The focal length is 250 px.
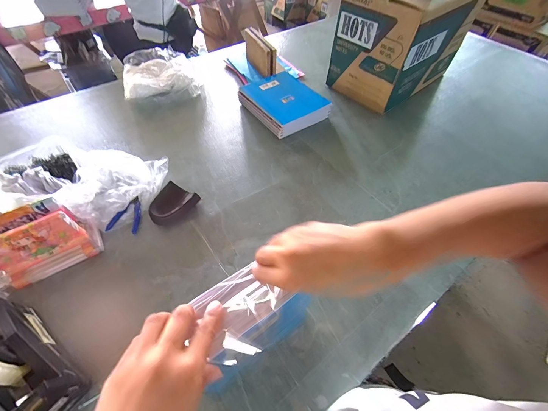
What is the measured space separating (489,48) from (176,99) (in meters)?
1.48

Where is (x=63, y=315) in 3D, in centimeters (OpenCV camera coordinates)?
(-40.6, 21.2, 49.1)

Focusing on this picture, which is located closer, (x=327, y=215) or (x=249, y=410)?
(x=249, y=410)

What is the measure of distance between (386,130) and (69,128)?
1052mm

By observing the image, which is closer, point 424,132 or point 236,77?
point 424,132

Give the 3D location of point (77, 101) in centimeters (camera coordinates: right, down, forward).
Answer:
(-71.2, -37.5, 92.2)

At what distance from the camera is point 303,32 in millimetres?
1365

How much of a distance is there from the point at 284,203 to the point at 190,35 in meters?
1.56

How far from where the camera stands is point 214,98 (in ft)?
3.32

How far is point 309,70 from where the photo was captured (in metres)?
1.12

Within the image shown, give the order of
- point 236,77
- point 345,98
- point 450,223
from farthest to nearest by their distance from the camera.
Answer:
point 236,77 → point 345,98 → point 450,223

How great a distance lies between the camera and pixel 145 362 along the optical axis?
181 millimetres

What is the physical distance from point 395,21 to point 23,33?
1921 millimetres

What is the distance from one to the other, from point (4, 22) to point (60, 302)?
2.01 meters

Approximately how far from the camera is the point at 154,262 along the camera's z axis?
549 millimetres

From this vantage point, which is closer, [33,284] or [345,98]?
[33,284]

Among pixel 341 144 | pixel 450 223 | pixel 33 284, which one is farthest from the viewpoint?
pixel 341 144

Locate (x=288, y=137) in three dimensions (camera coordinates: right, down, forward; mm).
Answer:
(46, -214, 808)

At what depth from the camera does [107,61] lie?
6.409 ft

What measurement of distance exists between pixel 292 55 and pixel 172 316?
4.553 feet

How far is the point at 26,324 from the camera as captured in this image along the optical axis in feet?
1.39

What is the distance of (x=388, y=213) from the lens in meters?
0.64

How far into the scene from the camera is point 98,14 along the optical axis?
1638mm
